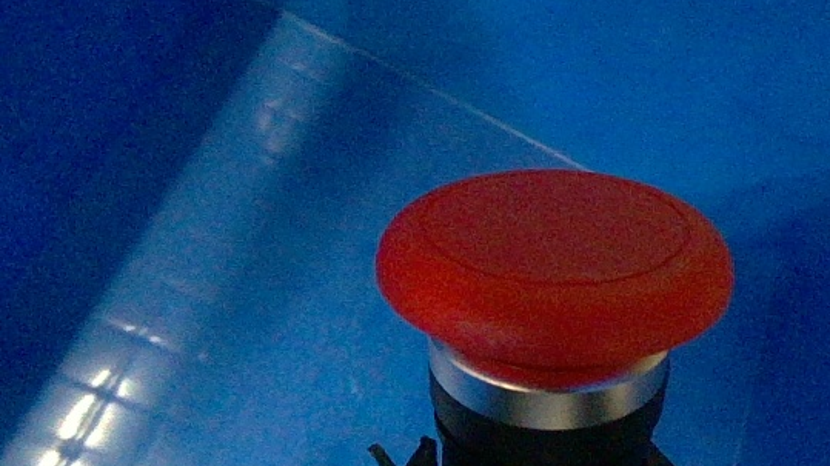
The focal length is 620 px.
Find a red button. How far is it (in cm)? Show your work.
Pixel: (555, 277)
Edge pixels: (378, 282), (733, 282)
Size in the image = 733 - 378 = 355 px
True size ~ 4.0 cm
Depth = focal length * true size / size in the image = 620 * 4.0 / 355 = 7.0 cm
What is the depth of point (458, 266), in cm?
6.5
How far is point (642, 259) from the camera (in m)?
0.067
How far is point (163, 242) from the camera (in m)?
0.240
